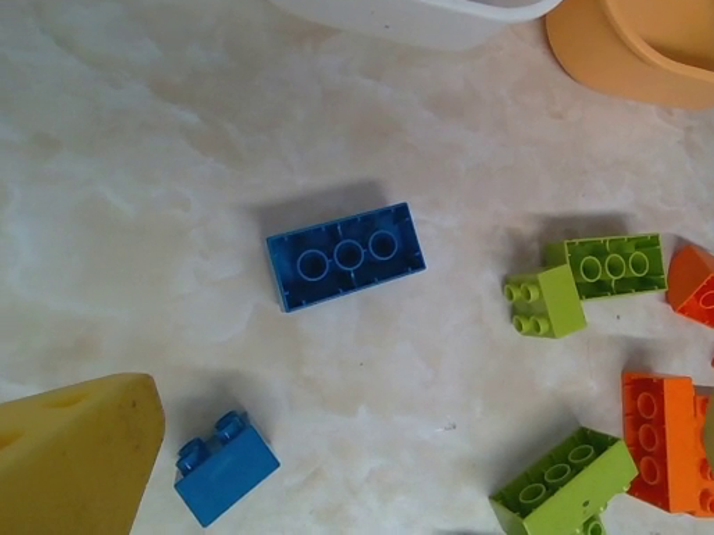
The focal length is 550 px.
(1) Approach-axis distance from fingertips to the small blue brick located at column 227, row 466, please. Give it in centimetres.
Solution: 6.4 cm
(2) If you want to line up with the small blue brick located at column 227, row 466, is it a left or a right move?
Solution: Left
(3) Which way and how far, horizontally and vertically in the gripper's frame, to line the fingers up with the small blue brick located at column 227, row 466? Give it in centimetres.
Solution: 7.4 cm to the left, 9.7 cm down
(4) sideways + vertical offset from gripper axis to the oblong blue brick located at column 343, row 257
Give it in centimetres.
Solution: 3.9 cm to the left, 5.2 cm down
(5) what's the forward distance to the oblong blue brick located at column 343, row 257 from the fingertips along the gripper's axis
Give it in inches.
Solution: 5.3 in
